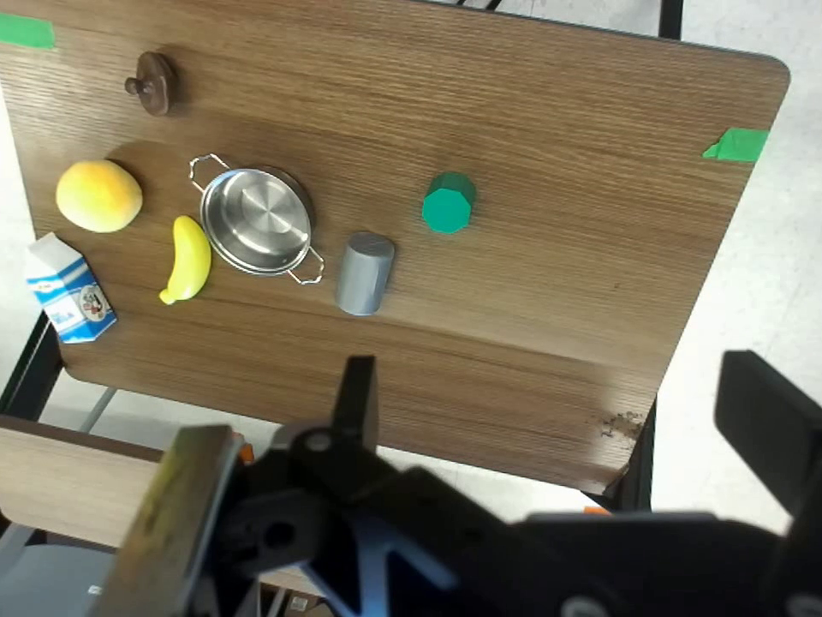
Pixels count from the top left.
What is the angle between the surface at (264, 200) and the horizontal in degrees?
approximately 3°
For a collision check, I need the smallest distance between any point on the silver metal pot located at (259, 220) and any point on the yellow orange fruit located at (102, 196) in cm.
approximately 5.2 cm
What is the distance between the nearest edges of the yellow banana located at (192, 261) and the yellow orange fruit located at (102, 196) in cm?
approximately 3.0 cm
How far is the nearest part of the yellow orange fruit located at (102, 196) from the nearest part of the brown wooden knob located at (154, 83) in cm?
approximately 6.7 cm
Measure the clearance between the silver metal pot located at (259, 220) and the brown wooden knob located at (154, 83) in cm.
approximately 4.4 cm
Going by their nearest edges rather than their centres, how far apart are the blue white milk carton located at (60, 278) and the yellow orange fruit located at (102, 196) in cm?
approximately 6.8 cm
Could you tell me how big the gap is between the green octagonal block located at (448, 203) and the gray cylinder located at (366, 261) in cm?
approximately 4.7 cm
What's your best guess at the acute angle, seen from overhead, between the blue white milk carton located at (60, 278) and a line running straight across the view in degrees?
approximately 74°
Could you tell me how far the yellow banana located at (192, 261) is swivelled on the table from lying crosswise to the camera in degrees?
approximately 72°
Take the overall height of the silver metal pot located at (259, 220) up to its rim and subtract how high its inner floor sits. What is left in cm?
approximately 1.3 cm
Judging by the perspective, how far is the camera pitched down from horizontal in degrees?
approximately 56°
